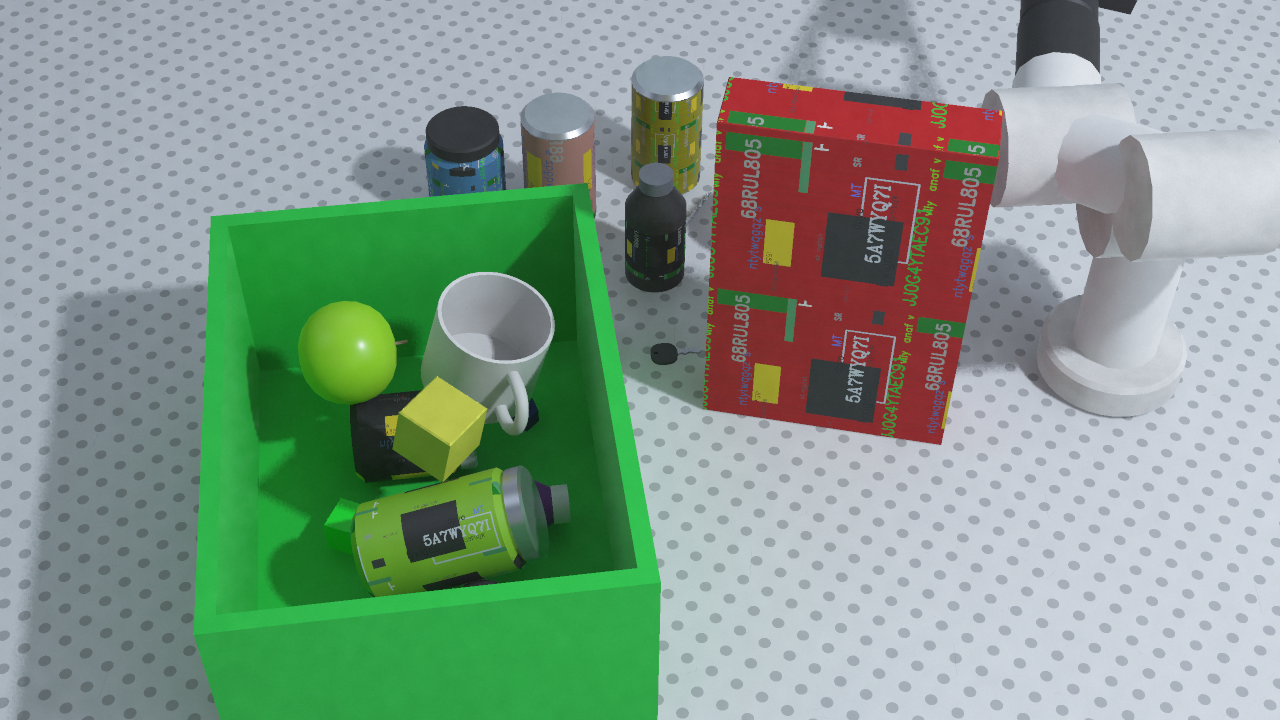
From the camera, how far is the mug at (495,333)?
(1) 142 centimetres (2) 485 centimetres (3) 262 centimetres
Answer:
(1) 142 centimetres
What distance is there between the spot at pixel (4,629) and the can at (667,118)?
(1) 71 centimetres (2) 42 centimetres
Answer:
(1) 71 centimetres
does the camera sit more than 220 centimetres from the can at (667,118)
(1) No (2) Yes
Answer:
(1) No
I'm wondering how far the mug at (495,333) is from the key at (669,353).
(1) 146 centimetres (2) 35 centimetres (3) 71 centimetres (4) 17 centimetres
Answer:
(4) 17 centimetres
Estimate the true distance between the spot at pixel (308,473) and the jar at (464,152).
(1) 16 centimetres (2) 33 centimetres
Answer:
(2) 33 centimetres
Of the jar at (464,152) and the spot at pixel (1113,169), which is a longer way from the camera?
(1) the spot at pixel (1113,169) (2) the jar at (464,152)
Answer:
(2) the jar at (464,152)
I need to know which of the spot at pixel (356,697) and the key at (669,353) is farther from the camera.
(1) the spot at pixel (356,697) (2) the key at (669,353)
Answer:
(2) the key at (669,353)
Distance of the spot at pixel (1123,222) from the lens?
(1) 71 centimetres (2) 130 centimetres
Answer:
(2) 130 centimetres
